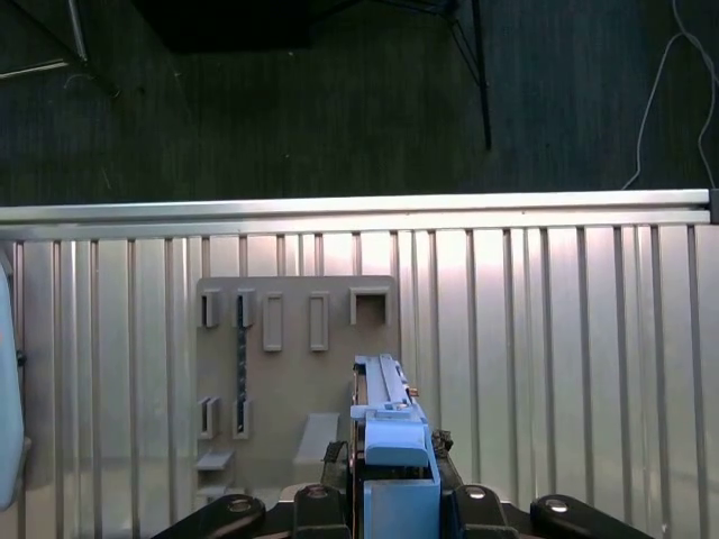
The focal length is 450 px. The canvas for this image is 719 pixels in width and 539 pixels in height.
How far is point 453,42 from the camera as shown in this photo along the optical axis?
4.289 ft

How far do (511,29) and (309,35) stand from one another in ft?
1.980

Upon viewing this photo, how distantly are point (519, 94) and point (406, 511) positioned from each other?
140.9cm

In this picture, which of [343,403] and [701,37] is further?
[701,37]

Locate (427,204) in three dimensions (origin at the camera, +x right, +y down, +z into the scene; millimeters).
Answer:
(71, -74, 470)

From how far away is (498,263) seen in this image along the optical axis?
46.9 centimetres

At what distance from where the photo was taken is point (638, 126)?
131.0 centimetres

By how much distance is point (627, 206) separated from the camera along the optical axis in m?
0.473

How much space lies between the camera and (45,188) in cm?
128.7

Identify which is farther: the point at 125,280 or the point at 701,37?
the point at 701,37

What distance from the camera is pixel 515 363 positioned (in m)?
0.465

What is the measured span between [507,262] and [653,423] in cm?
23.0

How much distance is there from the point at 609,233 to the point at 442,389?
0.243m

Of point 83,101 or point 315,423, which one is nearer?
point 315,423

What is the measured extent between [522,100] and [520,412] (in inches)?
43.98

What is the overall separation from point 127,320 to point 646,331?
54.8 cm

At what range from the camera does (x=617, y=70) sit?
131.9 centimetres

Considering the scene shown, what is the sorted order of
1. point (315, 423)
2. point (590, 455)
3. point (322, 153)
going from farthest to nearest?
point (322, 153), point (590, 455), point (315, 423)

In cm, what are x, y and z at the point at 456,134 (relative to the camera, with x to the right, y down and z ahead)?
(28.3, -41.1, 129.6)

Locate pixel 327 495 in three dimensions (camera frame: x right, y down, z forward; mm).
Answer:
(-8, 53, 105)

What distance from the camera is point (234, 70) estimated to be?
129.7 centimetres

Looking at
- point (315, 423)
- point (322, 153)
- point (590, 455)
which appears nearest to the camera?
point (315, 423)

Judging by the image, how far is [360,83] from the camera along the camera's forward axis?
1.298 metres
